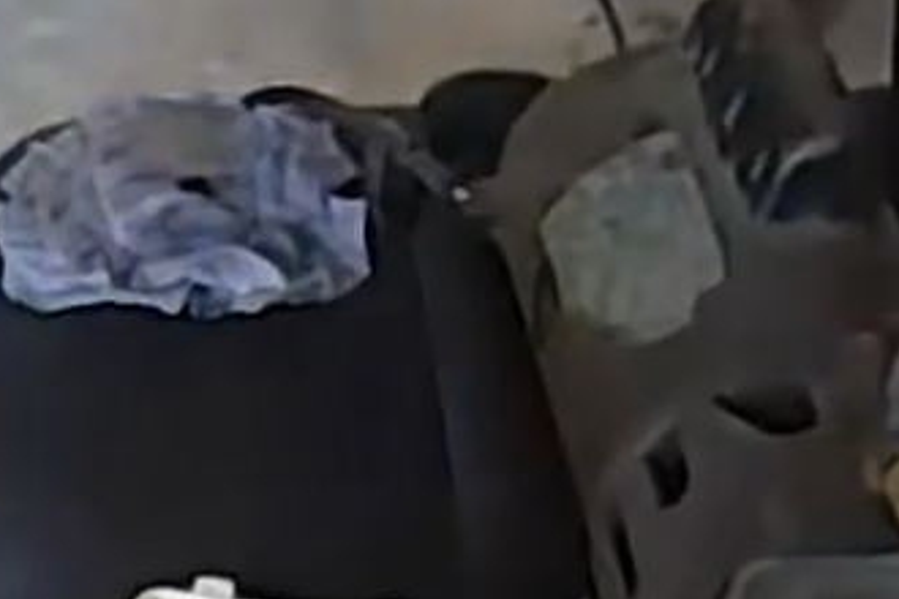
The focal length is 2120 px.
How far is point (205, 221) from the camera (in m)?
0.879
